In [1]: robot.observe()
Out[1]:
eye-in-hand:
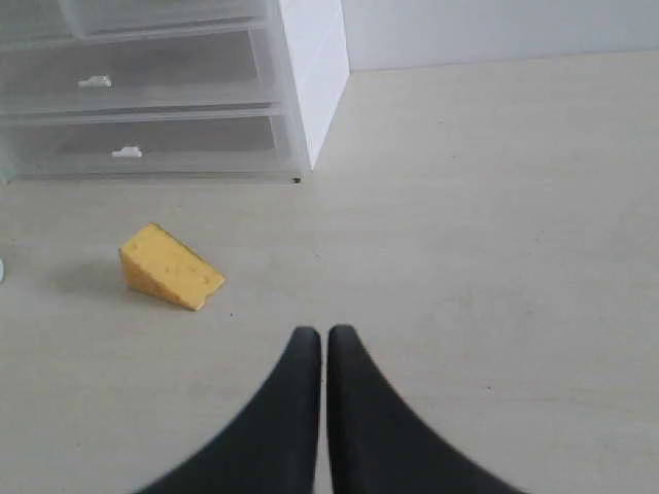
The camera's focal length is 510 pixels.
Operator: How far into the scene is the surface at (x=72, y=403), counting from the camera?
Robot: The surface at (x=72, y=403) sits about 31.8 centimetres away.
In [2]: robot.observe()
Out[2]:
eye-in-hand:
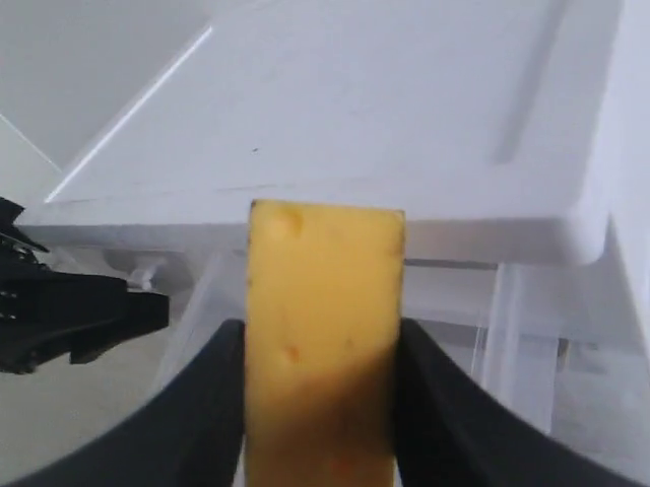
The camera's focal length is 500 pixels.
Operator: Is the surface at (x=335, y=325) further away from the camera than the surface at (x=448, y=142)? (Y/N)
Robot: N
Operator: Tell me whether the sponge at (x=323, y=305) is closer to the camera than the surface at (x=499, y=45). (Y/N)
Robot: Y
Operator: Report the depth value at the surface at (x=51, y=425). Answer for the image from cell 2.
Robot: Roughly 58.1 centimetres.
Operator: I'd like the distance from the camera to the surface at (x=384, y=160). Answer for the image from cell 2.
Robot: 17.4 centimetres, roughly.
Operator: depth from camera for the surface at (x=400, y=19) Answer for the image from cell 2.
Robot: Depth: 25.2 centimetres.
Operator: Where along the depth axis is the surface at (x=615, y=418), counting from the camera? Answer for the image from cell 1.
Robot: It's 26.0 centimetres away.
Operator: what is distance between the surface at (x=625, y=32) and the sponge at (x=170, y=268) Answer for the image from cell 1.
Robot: Best guess: 56.0 centimetres.
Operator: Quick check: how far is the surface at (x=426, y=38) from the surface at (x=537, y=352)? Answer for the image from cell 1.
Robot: Somewhere around 44.4 centimetres.
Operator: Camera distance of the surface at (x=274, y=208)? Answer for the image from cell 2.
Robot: I'd estimate 10.0 centimetres.
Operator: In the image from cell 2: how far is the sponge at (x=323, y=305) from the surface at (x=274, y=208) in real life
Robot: Around 2.2 centimetres, point to point.
